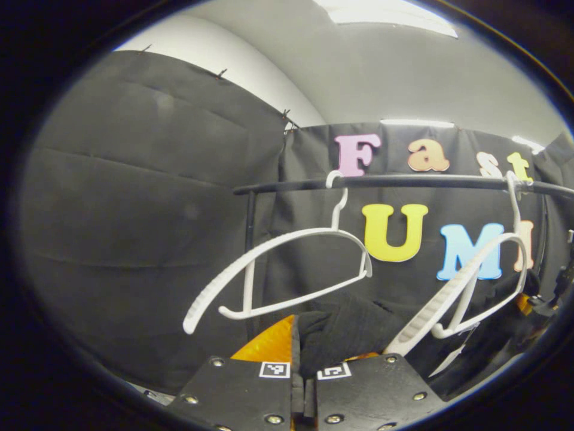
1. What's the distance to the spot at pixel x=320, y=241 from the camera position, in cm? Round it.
Around 95 cm.
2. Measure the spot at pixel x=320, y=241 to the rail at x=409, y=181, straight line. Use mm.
Approximately 762 mm.
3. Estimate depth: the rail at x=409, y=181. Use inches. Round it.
Roughly 8 in from the viewpoint.
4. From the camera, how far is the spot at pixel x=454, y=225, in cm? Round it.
Roughly 64 cm from the viewpoint.
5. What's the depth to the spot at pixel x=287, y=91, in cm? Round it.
221 cm from the camera.
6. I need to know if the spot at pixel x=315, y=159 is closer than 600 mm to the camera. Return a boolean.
False
